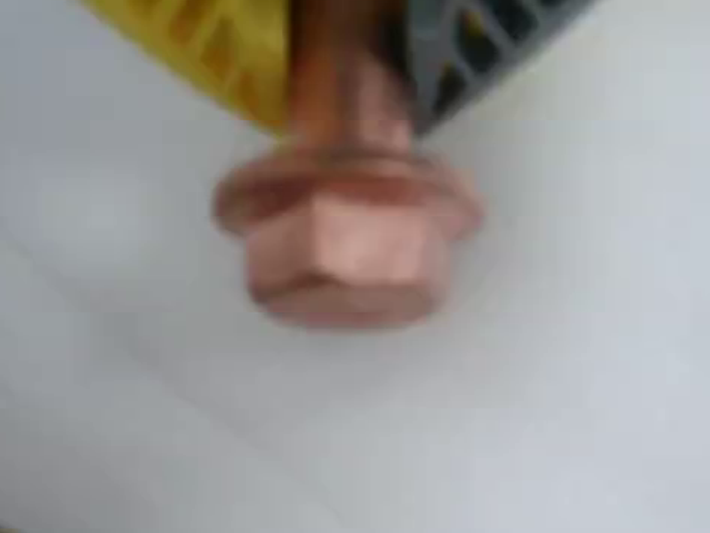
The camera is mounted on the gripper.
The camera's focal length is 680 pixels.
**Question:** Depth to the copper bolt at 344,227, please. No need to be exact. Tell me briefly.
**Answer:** Approximately 3 in.

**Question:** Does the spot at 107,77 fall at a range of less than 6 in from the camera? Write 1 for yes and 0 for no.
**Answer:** 1

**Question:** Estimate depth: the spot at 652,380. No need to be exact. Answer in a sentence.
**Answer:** It's roughly 5 in from the lens.

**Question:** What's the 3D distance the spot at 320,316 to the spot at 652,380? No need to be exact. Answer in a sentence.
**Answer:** I'd say 3 in.

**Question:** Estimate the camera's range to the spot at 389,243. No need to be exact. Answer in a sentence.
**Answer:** It's 3 in away.

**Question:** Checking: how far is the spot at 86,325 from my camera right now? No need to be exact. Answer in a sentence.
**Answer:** I'd estimate 5 in.

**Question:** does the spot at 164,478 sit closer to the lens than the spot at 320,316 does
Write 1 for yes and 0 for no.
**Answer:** 0

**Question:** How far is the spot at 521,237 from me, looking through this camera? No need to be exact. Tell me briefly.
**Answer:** 5 in from the camera.

